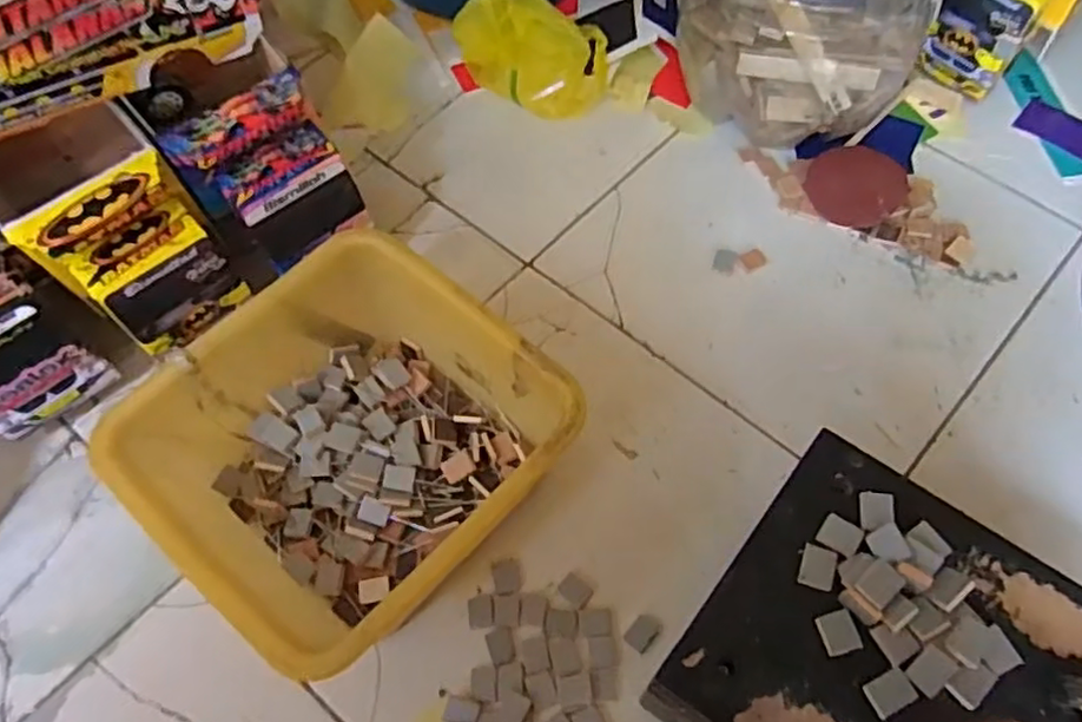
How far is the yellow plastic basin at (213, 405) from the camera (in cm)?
58.0
